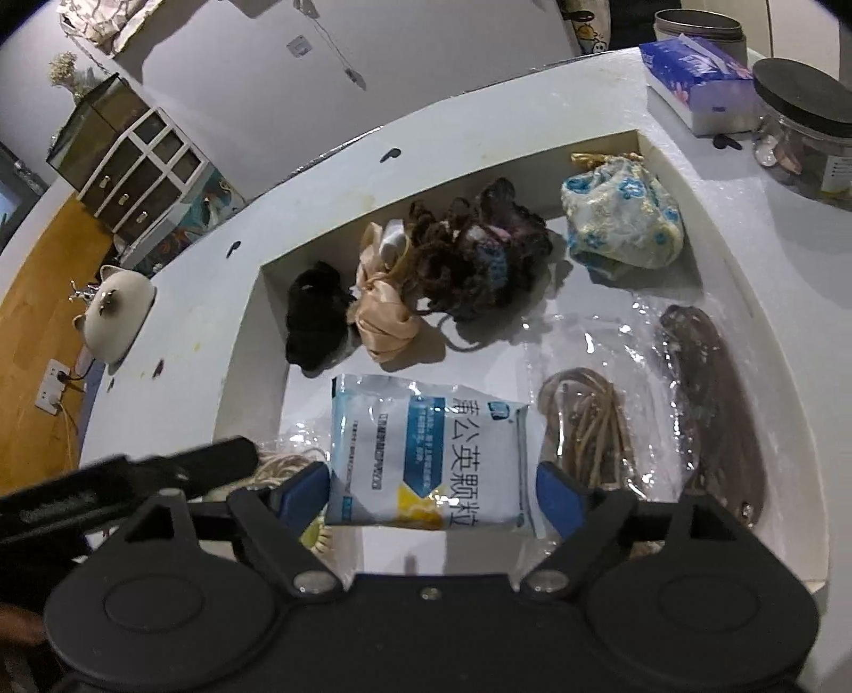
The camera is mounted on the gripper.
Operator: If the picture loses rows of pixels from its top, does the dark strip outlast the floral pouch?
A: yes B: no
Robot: A
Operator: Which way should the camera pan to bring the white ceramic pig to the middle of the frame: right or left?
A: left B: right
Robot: A
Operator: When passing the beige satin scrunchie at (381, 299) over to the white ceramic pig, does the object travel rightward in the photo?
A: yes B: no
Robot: B
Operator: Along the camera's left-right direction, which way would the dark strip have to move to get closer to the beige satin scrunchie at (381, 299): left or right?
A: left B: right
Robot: A
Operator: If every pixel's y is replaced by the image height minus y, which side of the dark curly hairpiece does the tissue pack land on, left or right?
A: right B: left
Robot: A
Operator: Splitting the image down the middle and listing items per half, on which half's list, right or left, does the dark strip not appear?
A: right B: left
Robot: B
